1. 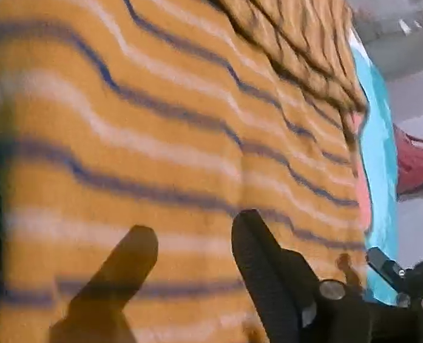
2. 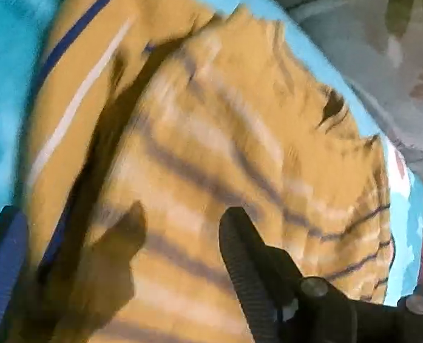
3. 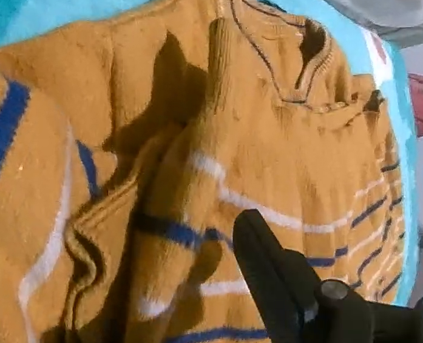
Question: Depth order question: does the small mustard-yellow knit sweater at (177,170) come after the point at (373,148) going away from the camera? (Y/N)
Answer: N

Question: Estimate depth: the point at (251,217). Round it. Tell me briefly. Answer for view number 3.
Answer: The depth is 0.12 m.

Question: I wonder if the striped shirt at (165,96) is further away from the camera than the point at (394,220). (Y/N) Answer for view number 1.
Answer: N

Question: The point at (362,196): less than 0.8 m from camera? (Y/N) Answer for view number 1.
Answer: Y

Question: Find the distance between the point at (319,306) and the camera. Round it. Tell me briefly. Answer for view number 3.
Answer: Close to 0.08 m.

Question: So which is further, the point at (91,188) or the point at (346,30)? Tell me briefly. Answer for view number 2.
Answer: The point at (346,30) is further away.

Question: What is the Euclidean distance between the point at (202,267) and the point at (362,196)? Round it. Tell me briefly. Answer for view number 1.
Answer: Somewhere around 0.36 m.

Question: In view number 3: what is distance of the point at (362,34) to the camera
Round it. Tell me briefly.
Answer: I'd say 0.44 m.

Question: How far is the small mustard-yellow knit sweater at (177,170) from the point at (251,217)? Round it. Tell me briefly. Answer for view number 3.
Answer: Approximately 0.03 m.

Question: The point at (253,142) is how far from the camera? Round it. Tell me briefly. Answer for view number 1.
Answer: It's about 0.23 m away.

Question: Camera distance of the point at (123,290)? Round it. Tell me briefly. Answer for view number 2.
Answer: The depth is 0.15 m.

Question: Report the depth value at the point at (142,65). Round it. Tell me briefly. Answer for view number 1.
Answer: 0.16 m.

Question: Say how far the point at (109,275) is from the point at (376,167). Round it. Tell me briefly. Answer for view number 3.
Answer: It's about 0.27 m.

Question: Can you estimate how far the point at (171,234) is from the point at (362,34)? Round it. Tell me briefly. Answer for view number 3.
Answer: About 0.44 m, straight-line.

